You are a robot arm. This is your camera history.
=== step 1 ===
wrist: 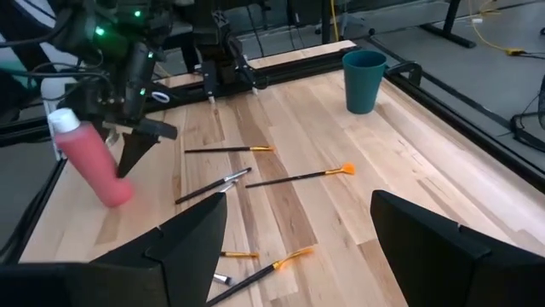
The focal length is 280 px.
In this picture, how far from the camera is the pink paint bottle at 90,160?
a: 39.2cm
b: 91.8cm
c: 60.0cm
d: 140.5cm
a
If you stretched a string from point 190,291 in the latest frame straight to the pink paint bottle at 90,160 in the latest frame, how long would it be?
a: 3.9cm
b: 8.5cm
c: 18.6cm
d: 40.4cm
d
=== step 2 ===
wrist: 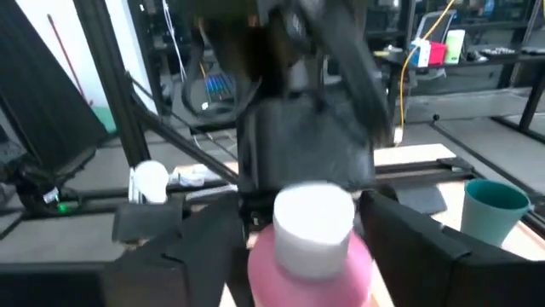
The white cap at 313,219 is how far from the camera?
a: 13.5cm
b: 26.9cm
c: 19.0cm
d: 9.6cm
d
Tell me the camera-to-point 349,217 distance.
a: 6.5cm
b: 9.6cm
b
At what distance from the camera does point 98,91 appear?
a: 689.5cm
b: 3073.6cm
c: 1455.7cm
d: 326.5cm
d
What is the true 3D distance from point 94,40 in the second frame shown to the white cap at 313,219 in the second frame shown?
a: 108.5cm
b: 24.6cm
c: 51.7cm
c
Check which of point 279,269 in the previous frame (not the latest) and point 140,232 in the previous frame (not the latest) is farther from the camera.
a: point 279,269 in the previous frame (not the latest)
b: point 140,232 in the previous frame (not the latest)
b
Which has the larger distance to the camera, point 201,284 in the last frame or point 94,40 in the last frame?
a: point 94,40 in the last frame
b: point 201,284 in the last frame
a
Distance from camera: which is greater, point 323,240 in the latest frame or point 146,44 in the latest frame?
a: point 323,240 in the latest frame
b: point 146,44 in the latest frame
b
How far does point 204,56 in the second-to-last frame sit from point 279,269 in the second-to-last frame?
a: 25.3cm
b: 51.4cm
b
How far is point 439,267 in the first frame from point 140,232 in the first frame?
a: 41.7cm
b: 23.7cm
a
